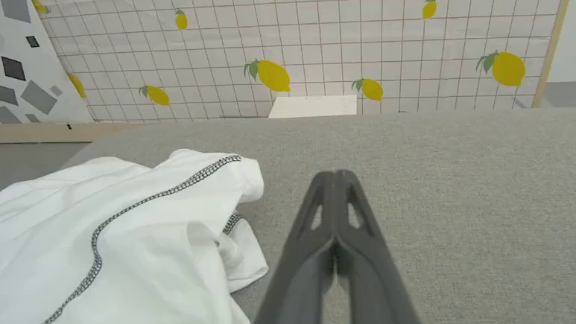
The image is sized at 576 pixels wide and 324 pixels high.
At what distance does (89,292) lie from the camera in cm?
23.2

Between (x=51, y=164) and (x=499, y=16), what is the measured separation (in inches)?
50.18

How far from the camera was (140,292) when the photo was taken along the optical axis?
220 millimetres

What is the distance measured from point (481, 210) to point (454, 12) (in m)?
0.671

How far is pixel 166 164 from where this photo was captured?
0.930 feet

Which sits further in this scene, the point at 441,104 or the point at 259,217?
the point at 441,104

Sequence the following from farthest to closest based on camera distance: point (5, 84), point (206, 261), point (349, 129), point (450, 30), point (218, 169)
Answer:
point (5, 84)
point (450, 30)
point (349, 129)
point (218, 169)
point (206, 261)

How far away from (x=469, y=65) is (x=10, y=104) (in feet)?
4.315

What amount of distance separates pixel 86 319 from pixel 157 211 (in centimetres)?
7.3

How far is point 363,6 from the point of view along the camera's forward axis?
2.679ft

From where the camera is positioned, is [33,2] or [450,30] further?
[33,2]

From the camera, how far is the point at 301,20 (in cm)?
86.2

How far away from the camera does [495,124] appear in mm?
385

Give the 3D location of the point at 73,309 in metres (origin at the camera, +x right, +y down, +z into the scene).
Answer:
(-0.128, 0.089, 0.228)

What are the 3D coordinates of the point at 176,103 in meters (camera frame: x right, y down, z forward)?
(-0.314, -0.166, 1.062)

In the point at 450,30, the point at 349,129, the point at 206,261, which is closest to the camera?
the point at 206,261

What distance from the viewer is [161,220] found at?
22.8 cm

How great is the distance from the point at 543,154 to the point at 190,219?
0.321 metres

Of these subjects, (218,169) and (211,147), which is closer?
(218,169)

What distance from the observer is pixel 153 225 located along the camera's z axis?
0.724ft

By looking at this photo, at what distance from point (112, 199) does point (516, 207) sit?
0.304 meters

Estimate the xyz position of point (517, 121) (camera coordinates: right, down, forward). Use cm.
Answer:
(25.6, -4.6, 38.5)

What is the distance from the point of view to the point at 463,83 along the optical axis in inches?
34.81
